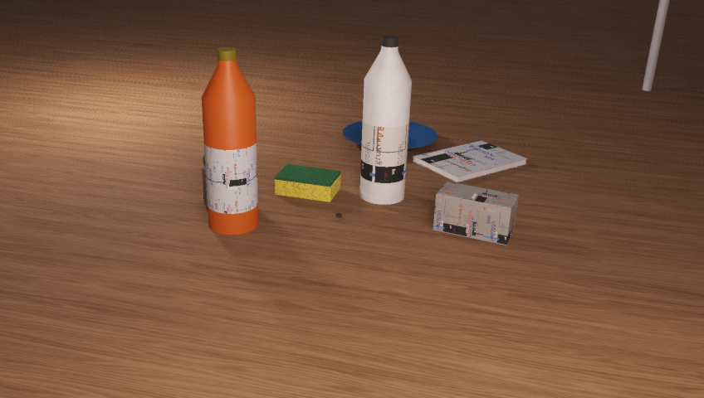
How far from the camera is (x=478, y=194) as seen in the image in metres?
1.246

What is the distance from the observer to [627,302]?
1067 millimetres

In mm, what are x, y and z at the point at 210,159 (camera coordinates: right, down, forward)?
(-235, -66, 1186)

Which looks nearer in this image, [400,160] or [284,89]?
[400,160]

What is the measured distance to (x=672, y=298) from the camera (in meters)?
1.082

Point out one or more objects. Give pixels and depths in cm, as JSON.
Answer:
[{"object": "bottle", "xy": [385, 127], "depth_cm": 130.6}, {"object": "box", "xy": [476, 212], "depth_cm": 122.5}]

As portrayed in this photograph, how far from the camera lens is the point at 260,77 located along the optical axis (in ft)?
7.343

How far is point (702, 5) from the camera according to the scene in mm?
4073

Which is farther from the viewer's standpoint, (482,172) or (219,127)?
(482,172)

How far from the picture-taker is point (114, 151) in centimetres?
159.1

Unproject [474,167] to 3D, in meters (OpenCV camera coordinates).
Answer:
(0.263, -0.069, 1.532)

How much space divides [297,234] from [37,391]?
0.514 metres

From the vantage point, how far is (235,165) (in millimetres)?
1181

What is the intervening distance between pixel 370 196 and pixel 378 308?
14.78 inches

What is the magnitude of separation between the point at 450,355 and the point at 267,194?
58.9 cm

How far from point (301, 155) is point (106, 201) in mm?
448

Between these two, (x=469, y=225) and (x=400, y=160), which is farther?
(x=400, y=160)

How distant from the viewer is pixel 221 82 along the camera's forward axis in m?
1.141
